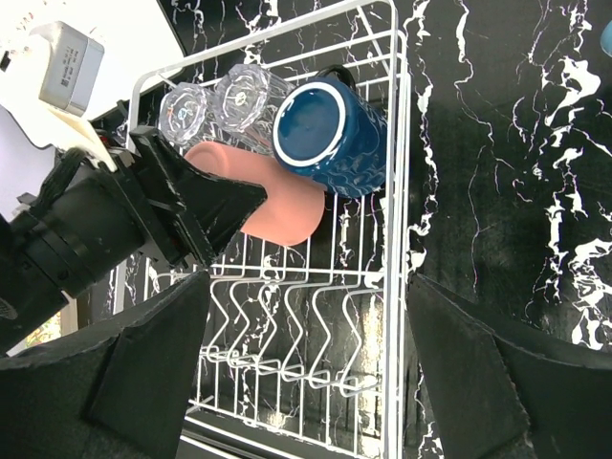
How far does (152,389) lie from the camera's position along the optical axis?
96 millimetres

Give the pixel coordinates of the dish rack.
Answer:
[397,251]

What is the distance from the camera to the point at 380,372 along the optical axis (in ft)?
1.204

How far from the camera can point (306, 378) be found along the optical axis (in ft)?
1.307

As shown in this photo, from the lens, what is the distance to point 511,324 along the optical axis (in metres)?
0.091

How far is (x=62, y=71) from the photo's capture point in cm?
19.2

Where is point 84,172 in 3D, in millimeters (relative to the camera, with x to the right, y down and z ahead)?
(-141, -38, 232)

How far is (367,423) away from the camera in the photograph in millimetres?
367

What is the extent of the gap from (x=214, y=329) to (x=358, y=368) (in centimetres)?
20.0

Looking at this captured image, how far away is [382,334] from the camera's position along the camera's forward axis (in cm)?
36.9

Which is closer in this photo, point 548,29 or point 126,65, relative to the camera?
point 548,29

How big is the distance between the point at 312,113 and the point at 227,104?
101 millimetres

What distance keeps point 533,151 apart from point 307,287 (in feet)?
0.829

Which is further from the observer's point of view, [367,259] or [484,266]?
[367,259]

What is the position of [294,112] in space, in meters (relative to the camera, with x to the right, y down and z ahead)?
(-0.013, -0.101, 0.313)

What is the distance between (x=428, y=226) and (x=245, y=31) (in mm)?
362

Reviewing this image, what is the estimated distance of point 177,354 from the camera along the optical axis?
0.114m

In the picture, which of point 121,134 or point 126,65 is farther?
point 121,134
